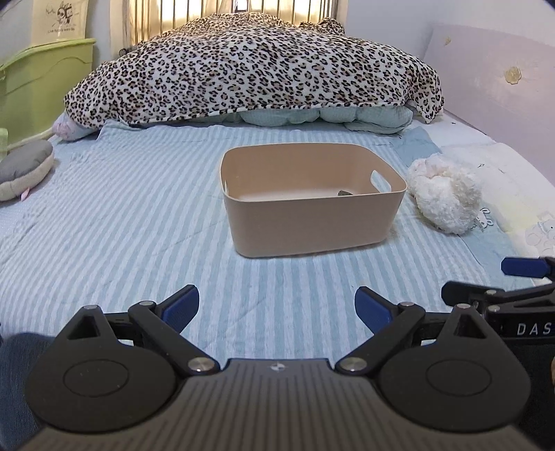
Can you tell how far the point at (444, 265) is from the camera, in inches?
15.8 inches

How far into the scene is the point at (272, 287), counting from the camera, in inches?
14.2 inches

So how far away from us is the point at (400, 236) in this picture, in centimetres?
45.7 centimetres

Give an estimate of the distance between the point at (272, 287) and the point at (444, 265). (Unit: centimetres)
31.4 centimetres

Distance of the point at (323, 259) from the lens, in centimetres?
40.6 centimetres

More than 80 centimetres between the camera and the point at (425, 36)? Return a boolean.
true

